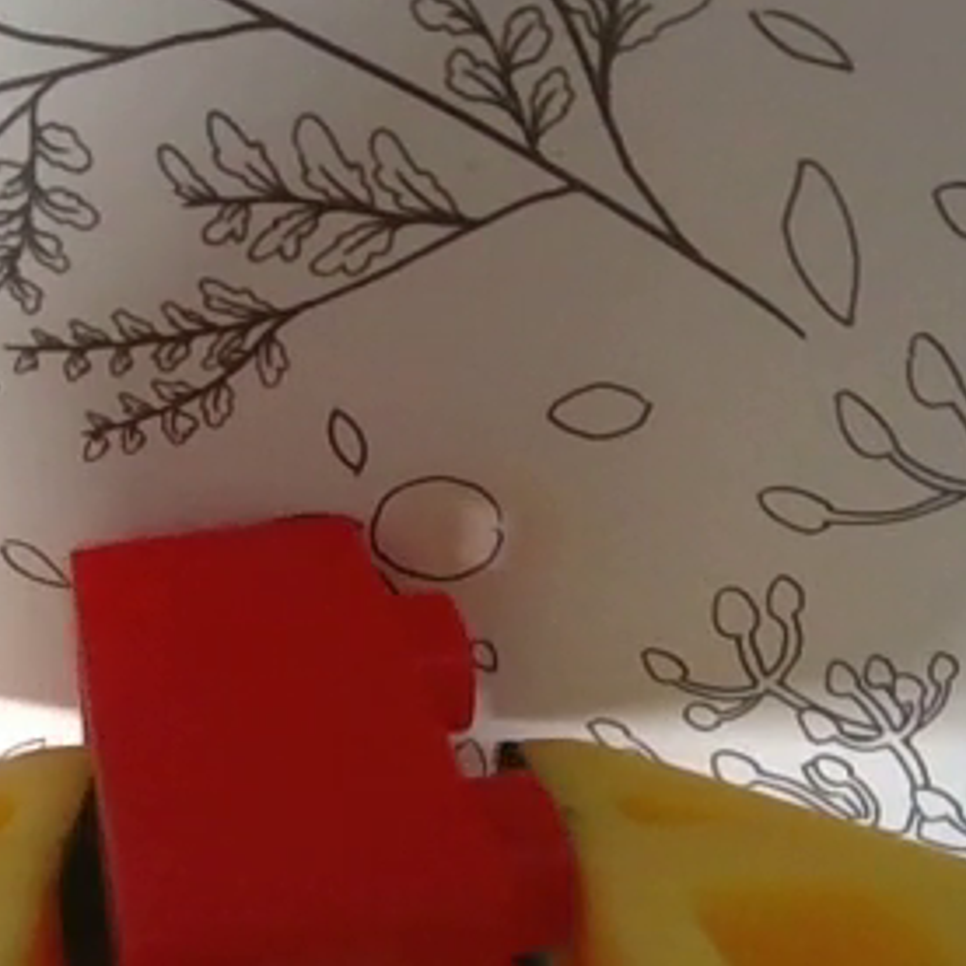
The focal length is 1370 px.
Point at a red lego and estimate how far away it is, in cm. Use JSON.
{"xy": [330, 897], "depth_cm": 6.9}
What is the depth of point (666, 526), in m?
0.092
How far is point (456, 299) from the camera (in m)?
0.085
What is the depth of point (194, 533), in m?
0.093
